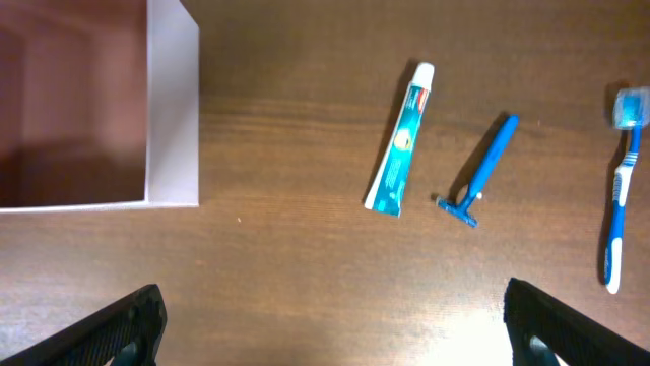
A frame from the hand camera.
The gripper needs to line up with the blue-and-white toothbrush at x=633, y=98; what side-to-side move does that take?
(A) 29cm right (B) 29cm left
A
is the gripper right of the toothpaste tube
(A) No (B) Yes
A
Would the jaws have to travel up or down in the wrist-cam image to be aimed directly at the blue-and-white toothbrush at x=633, y=98?
(A) down (B) up
B
How far is it, along the gripper's heading, from the fingertips to the toothpaste tube?
(A) 49cm (B) 21cm (C) 32cm
B
